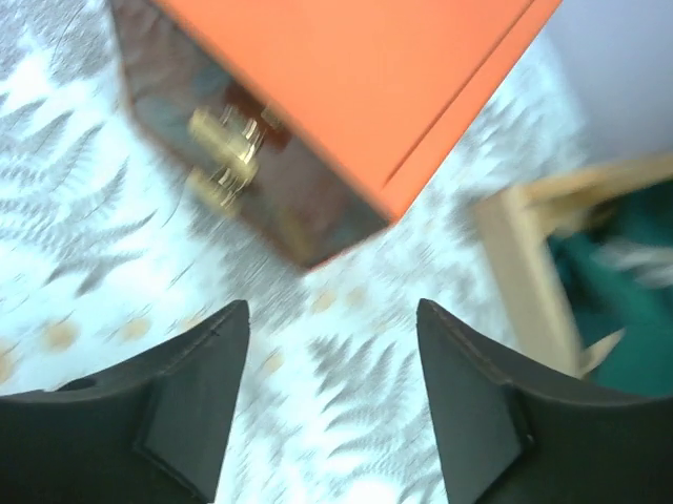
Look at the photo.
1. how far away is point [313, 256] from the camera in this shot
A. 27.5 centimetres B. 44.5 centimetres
A
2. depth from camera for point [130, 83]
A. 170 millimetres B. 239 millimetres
B
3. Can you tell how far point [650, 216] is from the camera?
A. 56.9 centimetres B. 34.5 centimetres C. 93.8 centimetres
B
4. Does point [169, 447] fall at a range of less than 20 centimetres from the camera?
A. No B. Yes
B
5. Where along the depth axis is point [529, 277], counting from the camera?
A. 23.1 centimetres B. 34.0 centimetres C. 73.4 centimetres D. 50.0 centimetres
B
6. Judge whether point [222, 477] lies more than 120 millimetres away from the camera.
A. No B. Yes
B
